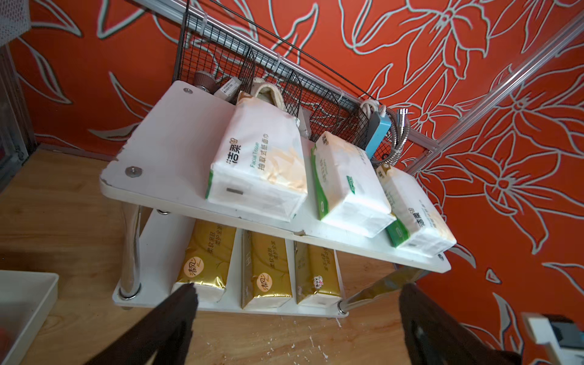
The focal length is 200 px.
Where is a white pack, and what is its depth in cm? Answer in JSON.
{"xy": [353, 206], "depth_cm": 23.3}
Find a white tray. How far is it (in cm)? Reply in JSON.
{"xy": [165, 237], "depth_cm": 41.8}
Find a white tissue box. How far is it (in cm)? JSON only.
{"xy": [420, 233], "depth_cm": 27.3}
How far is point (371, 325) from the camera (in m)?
0.608
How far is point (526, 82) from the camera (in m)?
0.662
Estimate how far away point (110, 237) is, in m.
0.426
